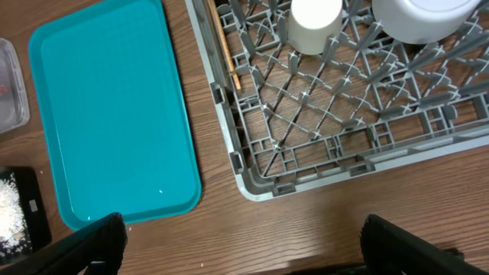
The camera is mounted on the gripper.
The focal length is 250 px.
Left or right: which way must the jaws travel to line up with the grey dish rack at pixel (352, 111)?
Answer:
right
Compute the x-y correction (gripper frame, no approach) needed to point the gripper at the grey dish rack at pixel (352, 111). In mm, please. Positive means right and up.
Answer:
168, -52
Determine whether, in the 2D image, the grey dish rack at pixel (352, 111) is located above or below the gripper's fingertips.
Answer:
above
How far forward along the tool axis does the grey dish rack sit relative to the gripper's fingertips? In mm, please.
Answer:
291
